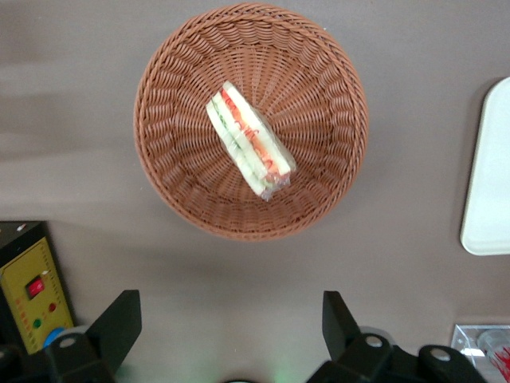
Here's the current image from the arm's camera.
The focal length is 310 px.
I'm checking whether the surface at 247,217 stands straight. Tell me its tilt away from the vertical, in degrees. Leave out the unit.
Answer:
32
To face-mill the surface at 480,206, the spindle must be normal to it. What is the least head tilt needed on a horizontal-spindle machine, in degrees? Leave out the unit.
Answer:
89
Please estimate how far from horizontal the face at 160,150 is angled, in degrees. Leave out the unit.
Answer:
60
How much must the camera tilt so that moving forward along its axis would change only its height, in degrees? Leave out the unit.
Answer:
21
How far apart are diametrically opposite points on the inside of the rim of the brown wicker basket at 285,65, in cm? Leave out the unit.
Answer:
27.2
